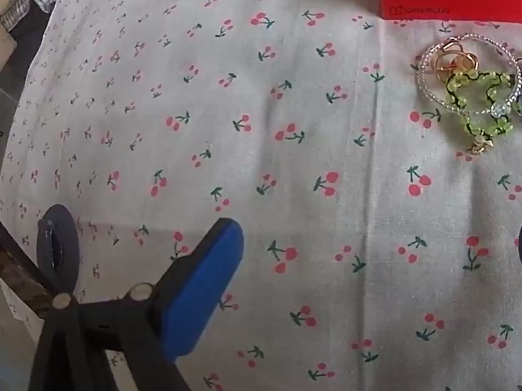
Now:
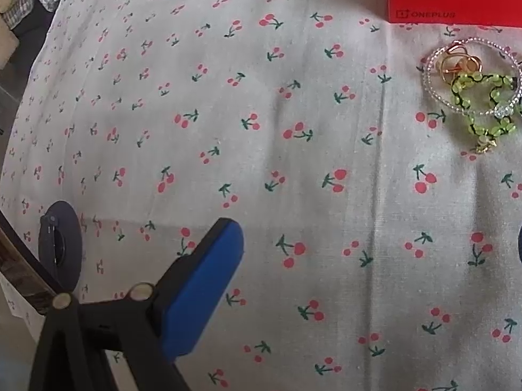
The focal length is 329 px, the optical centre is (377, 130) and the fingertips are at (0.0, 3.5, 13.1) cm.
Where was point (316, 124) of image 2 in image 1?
[308, 125]
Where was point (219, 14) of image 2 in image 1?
[210, 13]
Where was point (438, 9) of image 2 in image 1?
[433, 5]
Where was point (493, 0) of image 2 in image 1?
out of view
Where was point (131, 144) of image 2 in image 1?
[125, 148]
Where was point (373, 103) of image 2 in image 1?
[365, 103]
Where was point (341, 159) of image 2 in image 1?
[333, 162]
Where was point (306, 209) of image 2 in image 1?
[297, 213]
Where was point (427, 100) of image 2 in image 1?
[422, 99]
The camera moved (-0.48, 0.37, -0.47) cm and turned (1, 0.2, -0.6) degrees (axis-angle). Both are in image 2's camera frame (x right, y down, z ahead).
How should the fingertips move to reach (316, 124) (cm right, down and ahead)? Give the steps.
Match in image 1: (308, 125)
Lens distortion: small
With the camera's turn undone = (308, 125) rotated by (-1, -0.2, 0.6) degrees = (307, 130)
Disparity in x = 307 - 316 = -9 px, too small to triangulate
Depth by eye ≈ 18.4 cm
Right of the camera = (x - centre x) · depth / focal length = (316 - 377) · 18.4 / 329 = -3.4 cm
Down from the camera = (y - centre y) · depth / focal length = (124 - 130) · 18.4 / 329 = -0.3 cm
From the fingertips = (right, down, depth) - fingertips = (-3.4, -0.3, 18.4) - (0.0, 3.5, 13.1) = (-3.4, -3.8, 5.3) cm
Between the fingers? no
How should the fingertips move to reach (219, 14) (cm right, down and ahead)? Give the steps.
Match in image 1: (210, 13)
Lens distortion: too large to triangulate
Depth by eye ≈ 22.6 cm
Right of the camera ≈ -12.5 cm
Down from the camera ≈ -9.2 cm
From the fingertips = (right, down, depth) - fingertips = (-12.5, -9.2, 22.6) - (0.0, 3.5, 13.1) = (-12.5, -12.7, 9.5) cm
Between the fingers? no
